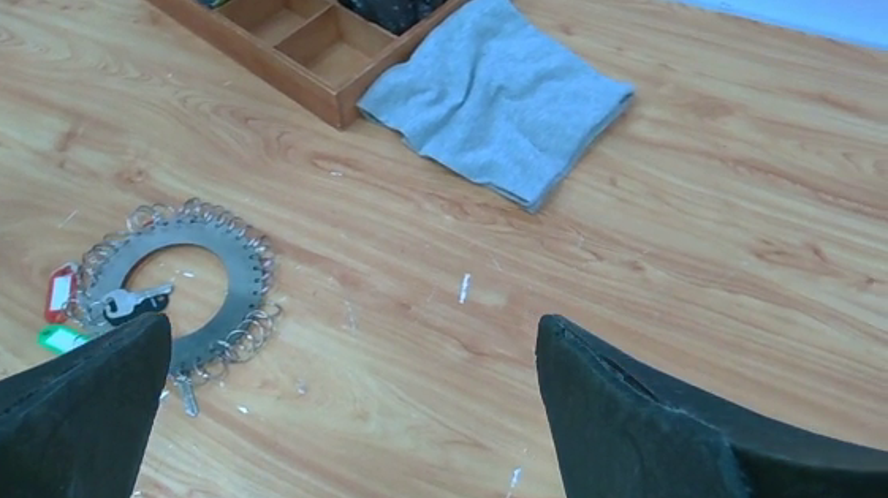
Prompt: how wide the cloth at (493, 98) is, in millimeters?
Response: about 176 millimeters

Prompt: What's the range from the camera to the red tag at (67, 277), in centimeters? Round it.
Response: about 50 centimeters

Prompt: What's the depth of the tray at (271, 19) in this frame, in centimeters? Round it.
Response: about 65 centimeters

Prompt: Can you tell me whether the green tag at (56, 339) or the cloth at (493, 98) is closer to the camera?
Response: the green tag

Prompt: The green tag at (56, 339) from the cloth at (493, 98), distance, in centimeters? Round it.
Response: about 41 centimeters

